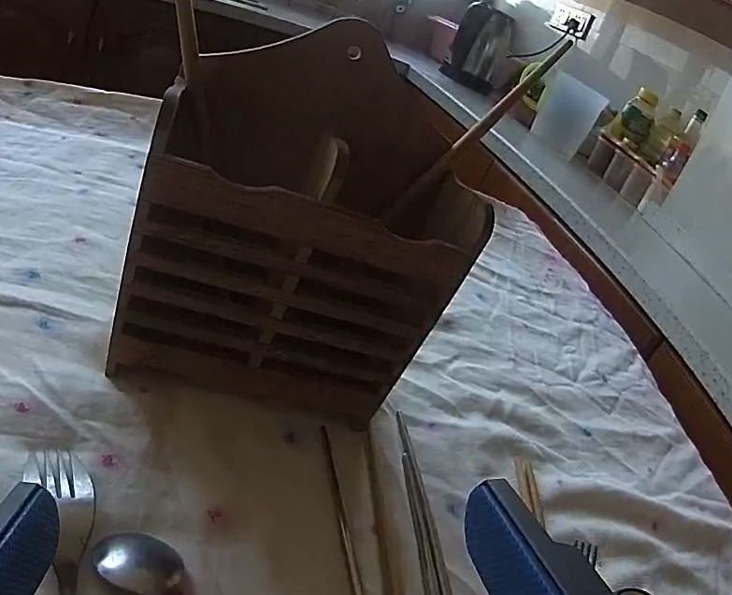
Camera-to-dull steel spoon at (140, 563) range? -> 18.3 cm
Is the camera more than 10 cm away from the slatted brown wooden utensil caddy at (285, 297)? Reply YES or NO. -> YES
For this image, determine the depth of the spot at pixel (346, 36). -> 25.0 cm
